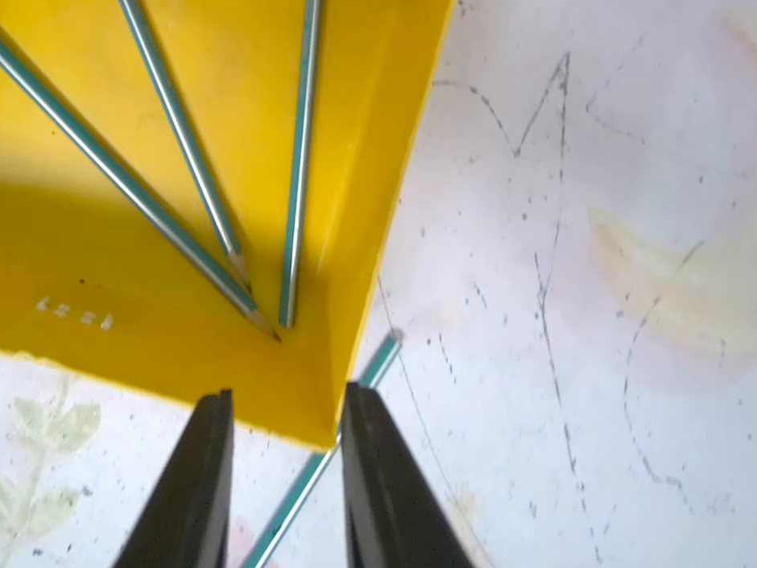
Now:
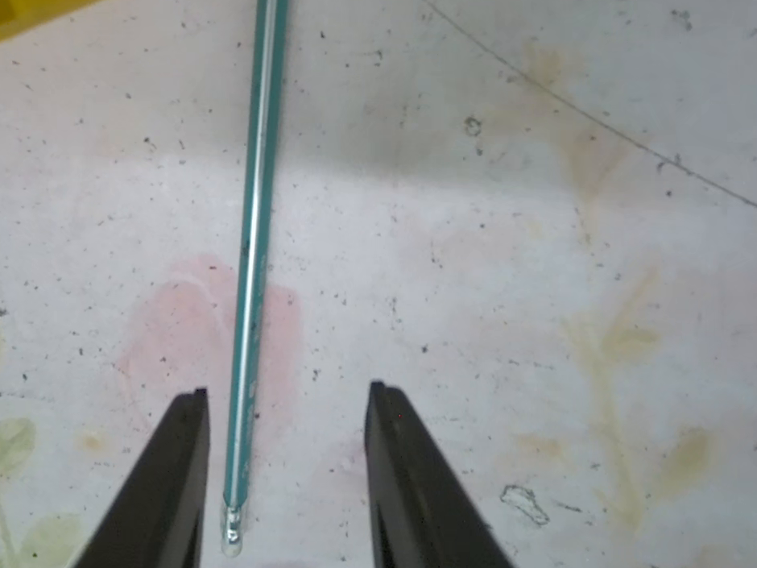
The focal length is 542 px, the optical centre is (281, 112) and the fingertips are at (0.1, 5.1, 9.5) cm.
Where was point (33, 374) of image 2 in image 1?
[76, 548]
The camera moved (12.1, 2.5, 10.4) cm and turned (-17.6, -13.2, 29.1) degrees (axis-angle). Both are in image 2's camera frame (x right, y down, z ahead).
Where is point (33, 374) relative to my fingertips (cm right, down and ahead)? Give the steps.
Match in image 1: (76, 548)
Lens distortion: small
Corrected for the turn = (76, 548) rotated by (17.6, 13.2, -29.1) degrees = (382, 329)
Disparity in x = 382 − 33 = 349 px
Pixels from centre = 382 − 281 = 101 px
Depth = (focal length × move right − pixels from centre × move ahead) ÷ disparity = (542 × 12.1 − 101 × 10.4) ÷ 349 = (6558.2 − 1050.4) ÷ 349 = 5507.8 ÷ 349 = 15.8 cm
Right of the camera ≈ -7.3 cm
Down from the camera ≈ 7.1 cm
From the fingertips = (right, down, depth) − fingertips = (-7.3, 7.1, 15.8) − (0.1, 5.1, 9.5) = (-7.4, 2.0, 6.3) cm
Between the fingers? no
